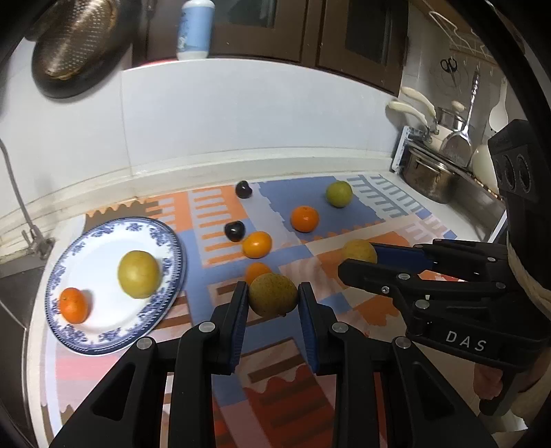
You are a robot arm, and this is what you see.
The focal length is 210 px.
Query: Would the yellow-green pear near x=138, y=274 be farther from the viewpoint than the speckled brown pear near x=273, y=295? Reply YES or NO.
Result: YES
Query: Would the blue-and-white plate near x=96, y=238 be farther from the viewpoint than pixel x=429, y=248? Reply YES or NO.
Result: YES
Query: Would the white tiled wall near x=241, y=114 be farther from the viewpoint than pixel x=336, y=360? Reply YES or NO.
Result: YES
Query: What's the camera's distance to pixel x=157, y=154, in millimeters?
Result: ~325 millimeters
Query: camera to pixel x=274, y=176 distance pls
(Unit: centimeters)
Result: ~44.1 centimeters
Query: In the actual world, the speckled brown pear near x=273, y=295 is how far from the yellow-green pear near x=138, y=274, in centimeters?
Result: ~14.4 centimeters
